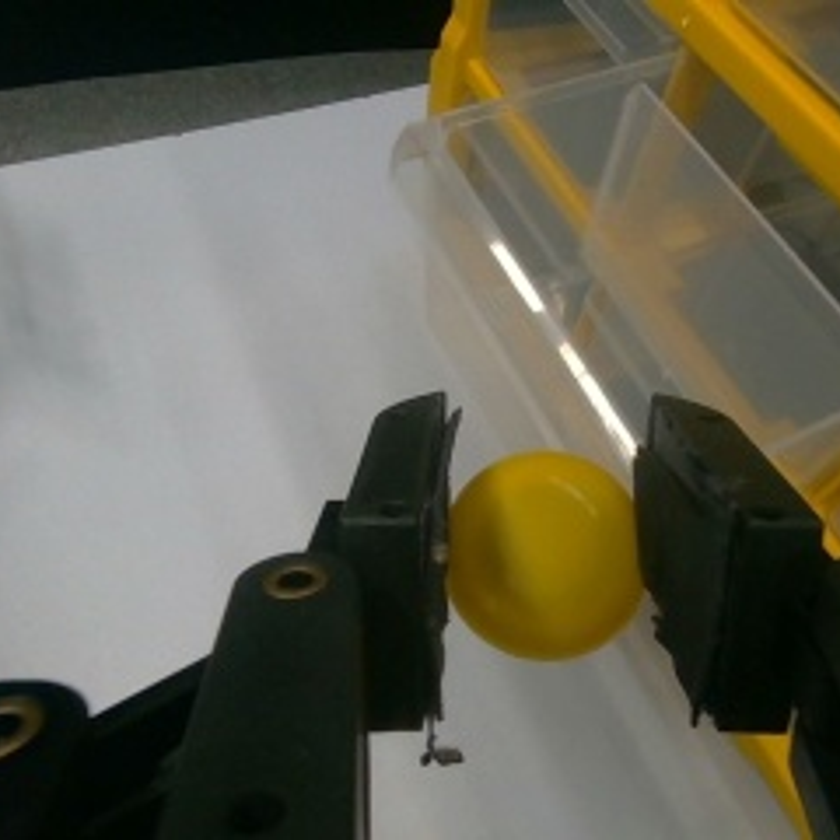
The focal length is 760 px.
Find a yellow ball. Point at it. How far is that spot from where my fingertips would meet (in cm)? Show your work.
Where the fingertips would meet: at (530, 477), depth: about 11.2 cm
Yellow ball: at (540, 565), depth: about 8.5 cm
Forward = object depth - fingertip depth = 8.5 - 11.2 = -2.7 cm
Right of the fingertips: about -0.1 cm
Down from the fingertips: about 0.8 cm
Distance = sqrt(forward^2 + right^2 + down^2) = sqrt((-2.7)^2 + (-0.1)^2 + 0.8^2) = 2.8 cm
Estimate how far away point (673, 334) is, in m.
0.253
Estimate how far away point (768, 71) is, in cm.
19.8
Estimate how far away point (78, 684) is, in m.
0.299
